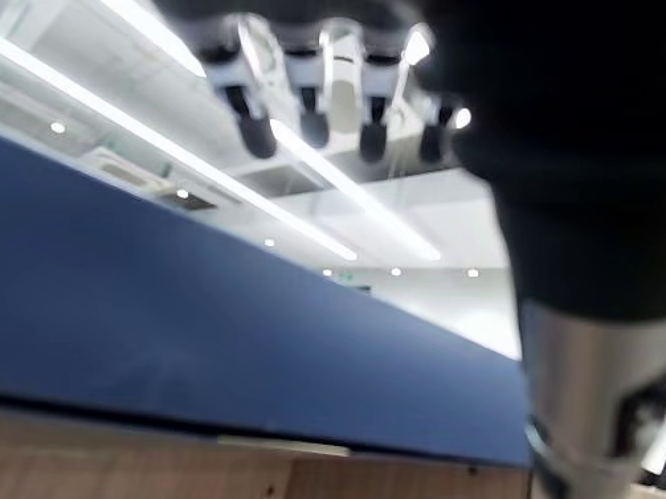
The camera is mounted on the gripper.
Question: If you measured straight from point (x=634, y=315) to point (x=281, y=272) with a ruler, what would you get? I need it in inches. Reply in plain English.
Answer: Straight line: 3.7 inches.

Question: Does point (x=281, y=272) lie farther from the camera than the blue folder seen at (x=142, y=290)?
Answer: Yes.

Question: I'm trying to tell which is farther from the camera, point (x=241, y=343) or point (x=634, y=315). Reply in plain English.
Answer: I think point (x=241, y=343).

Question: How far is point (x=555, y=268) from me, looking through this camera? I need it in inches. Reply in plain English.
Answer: It's about 2.6 inches away.

